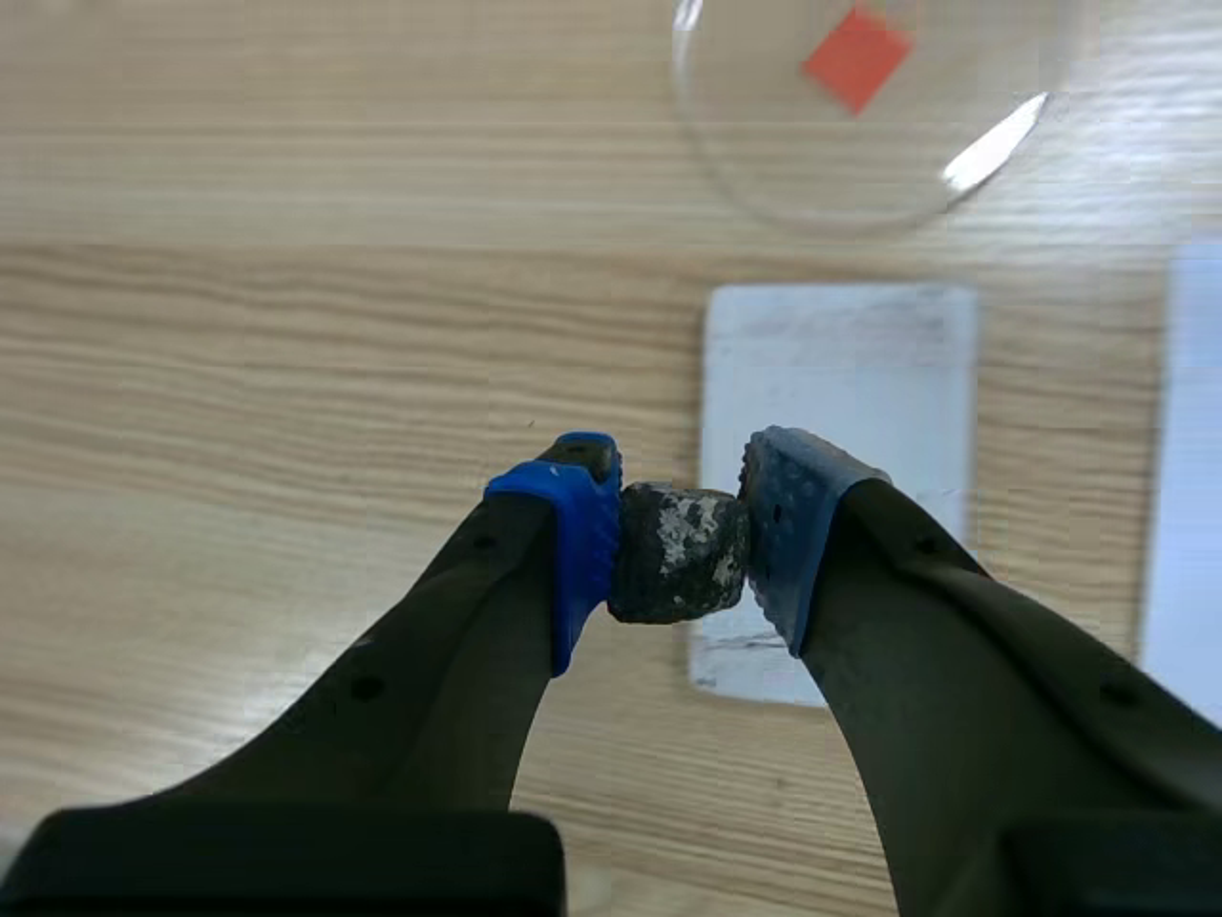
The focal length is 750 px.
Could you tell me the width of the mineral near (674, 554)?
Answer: 21 mm
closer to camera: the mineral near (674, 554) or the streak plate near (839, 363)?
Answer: the mineral
